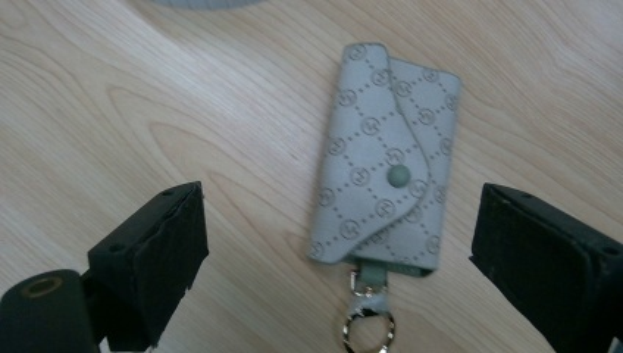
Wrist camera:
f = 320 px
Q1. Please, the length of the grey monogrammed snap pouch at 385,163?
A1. 9.8 centimetres

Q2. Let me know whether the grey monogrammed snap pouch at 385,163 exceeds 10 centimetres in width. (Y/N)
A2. N

